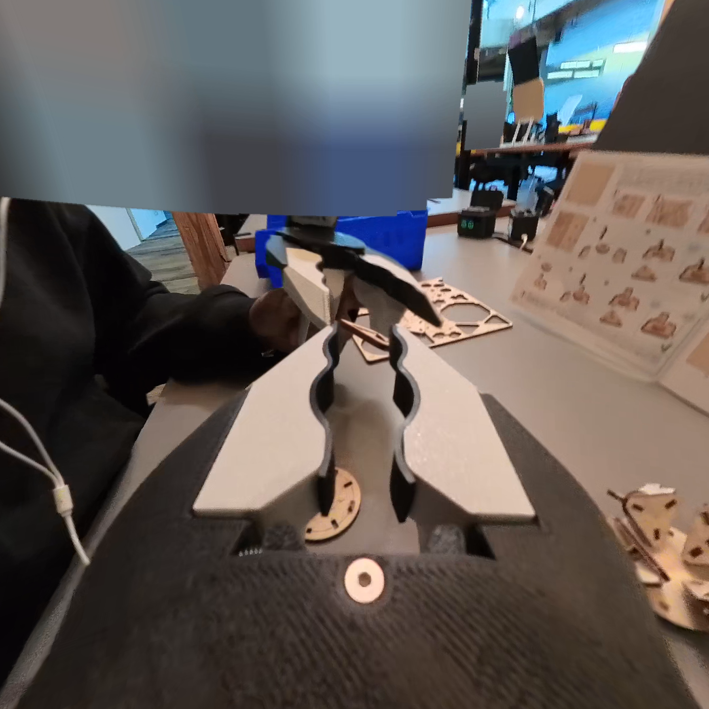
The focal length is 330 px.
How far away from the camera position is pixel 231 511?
2.53 inches

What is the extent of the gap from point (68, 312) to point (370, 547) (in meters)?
0.289

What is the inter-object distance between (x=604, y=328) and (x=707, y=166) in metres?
0.143

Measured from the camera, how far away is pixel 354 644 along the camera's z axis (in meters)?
0.043

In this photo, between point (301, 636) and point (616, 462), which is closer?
point (301, 636)

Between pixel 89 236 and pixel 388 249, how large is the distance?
0.390 metres

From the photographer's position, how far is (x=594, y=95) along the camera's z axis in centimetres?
451.9

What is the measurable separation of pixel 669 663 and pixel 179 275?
3.778m

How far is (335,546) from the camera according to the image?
19.6cm

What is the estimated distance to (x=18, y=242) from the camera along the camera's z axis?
0.246 metres

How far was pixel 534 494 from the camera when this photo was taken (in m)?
0.065

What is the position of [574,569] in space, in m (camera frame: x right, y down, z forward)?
(0.037, 0.036, 0.053)

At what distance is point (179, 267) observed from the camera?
353.1 centimetres

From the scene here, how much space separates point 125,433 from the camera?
286 millimetres

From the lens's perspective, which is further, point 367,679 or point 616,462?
point 616,462

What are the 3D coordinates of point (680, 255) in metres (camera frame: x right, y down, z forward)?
(0.274, -0.083, 0.263)

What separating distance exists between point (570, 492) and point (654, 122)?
0.447 m

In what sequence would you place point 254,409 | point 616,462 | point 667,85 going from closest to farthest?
point 254,409
point 616,462
point 667,85

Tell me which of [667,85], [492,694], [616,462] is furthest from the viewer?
[667,85]

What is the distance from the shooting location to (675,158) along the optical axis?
0.262 meters

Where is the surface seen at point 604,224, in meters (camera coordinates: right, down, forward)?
(0.249, -0.129, 0.315)

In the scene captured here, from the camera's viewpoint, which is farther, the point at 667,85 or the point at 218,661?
the point at 667,85

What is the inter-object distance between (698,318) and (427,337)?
0.232 metres
